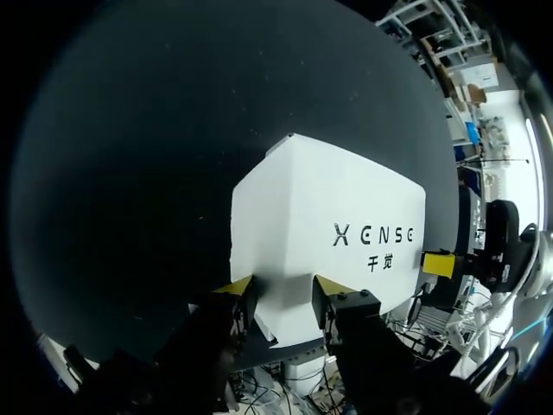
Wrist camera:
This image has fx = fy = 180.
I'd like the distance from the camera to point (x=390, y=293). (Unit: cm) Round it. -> 16 cm.
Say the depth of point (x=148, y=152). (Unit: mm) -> 105 mm.
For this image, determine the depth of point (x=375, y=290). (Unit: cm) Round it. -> 15 cm.
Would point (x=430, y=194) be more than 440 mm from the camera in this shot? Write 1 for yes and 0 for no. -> 0
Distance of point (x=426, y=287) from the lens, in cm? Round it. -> 106 cm.
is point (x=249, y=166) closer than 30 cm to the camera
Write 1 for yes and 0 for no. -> 1
